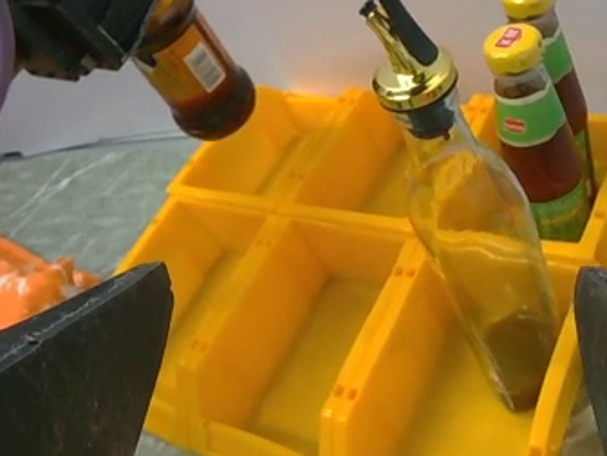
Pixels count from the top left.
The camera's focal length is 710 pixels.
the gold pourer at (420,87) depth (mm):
281
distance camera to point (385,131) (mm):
631
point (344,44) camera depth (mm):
636
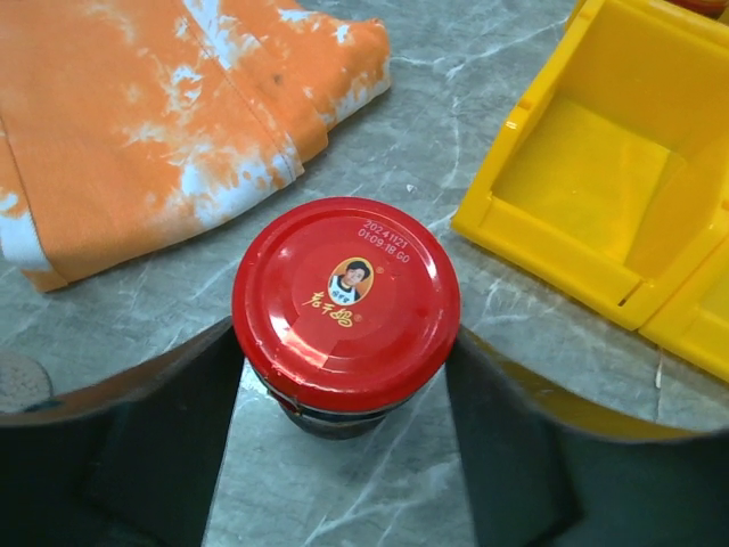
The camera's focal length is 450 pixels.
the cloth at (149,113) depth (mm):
279
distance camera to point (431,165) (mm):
313
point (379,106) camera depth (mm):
331
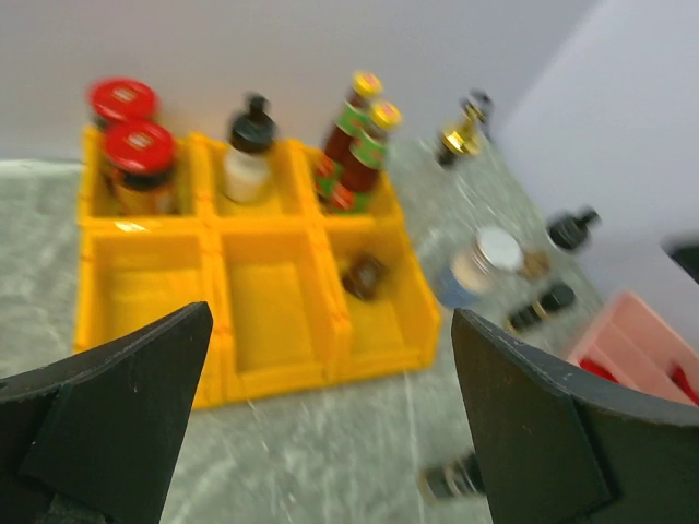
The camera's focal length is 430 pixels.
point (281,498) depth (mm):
418
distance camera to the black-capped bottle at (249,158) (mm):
522
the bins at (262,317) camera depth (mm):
506
